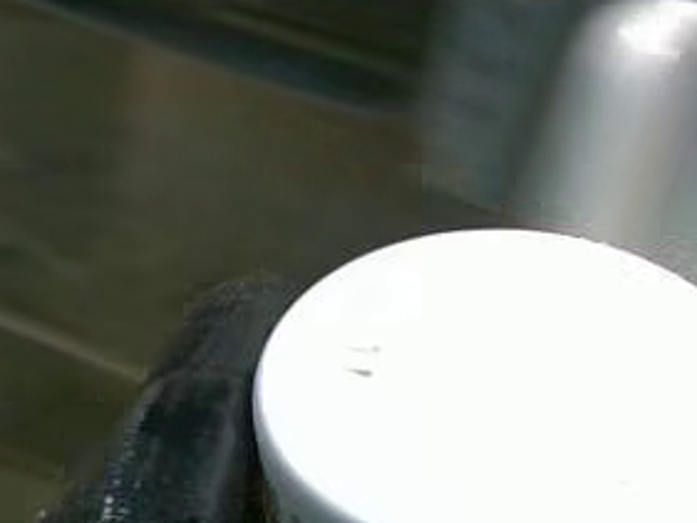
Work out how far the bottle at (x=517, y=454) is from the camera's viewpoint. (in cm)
roughly 6.4 cm
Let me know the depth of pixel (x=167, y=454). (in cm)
roughly 6.7 cm
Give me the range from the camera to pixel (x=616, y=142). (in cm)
roughly 30.8 cm
